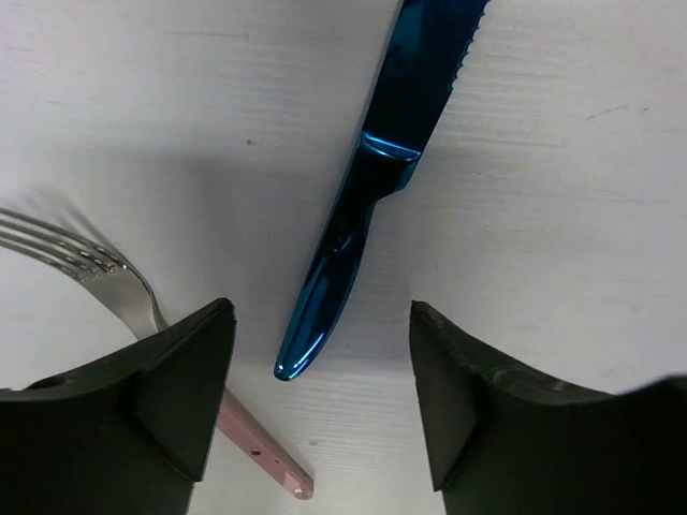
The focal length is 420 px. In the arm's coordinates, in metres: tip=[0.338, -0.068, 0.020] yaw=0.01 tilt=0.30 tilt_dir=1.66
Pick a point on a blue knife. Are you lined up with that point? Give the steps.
Blue knife: pixel (433, 32)
Going straight down, the gripper lands at: (321, 297)
Error right in the picture ≈ 0.030 m
Error up in the picture ≈ 0.086 m
Picture right, in the arm's axes = (cos(yaw), sin(yaw)) = (cos(0.01), sin(0.01)) = (1.000, 0.010)
Picture up, in the arm's axes = (-sin(yaw), cos(yaw)) = (-0.010, 1.000)
Move = error right × picture right + error up × picture up = 0.030 × (1.000, 0.010) + 0.086 × (-0.010, 1.000) = (0.029, 0.086) m
New position = tip + move = (0.338, -0.068) + (0.029, 0.086) = (0.367, 0.018) m
Distance to move = √(0.029² + 0.086²) = 0.091 m
Lined up (within 0.02 m)? 0.091 ≥ 0.02, so no
